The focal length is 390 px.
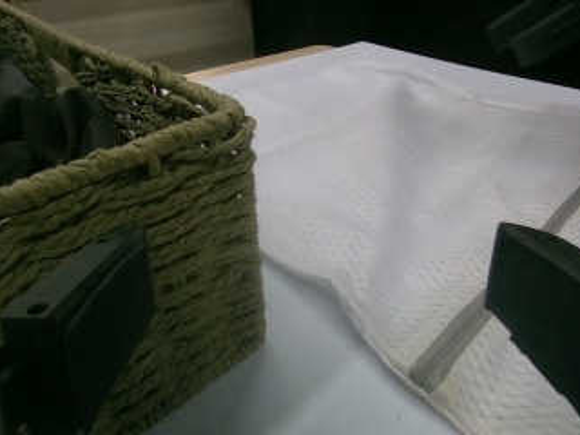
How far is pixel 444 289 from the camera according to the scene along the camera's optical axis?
225 mm

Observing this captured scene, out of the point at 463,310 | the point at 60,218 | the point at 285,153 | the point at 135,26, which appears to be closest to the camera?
the point at 60,218

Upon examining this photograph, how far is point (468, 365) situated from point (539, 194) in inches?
6.91

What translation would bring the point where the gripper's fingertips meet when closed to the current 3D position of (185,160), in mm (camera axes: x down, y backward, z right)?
(-24, 0, -37)

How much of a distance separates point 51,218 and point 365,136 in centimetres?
32.7

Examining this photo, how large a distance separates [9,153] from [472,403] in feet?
0.738

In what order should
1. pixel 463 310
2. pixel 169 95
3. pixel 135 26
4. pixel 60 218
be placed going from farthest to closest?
pixel 135 26
pixel 463 310
pixel 169 95
pixel 60 218

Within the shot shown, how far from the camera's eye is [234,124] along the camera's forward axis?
11.8 centimetres

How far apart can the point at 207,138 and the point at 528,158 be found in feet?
1.077

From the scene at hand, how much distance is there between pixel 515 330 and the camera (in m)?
0.088

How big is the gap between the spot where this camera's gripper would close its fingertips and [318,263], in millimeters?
127

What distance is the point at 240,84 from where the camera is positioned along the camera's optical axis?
50.4cm

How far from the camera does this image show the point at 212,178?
0.124 meters

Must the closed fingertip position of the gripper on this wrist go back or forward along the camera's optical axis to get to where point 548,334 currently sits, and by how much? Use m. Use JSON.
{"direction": "back", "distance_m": 0.035}

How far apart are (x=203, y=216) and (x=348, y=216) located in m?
0.163

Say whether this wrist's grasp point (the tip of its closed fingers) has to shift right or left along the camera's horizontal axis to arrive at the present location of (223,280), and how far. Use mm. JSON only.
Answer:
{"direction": "left", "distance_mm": 33}

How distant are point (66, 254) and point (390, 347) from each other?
152 millimetres

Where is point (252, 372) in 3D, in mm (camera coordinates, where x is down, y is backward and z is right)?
(73, -184, -17)

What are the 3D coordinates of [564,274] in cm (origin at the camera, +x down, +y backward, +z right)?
(1.1, -7.5, 5.2)

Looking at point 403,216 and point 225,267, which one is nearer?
point 225,267

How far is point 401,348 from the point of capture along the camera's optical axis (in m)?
0.193

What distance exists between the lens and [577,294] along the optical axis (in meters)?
0.072

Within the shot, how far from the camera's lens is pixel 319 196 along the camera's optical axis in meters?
0.299

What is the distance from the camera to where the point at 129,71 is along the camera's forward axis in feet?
0.540

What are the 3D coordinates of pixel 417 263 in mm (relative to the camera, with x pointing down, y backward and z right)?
(28, -240, 77)

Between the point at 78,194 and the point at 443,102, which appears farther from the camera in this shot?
the point at 443,102
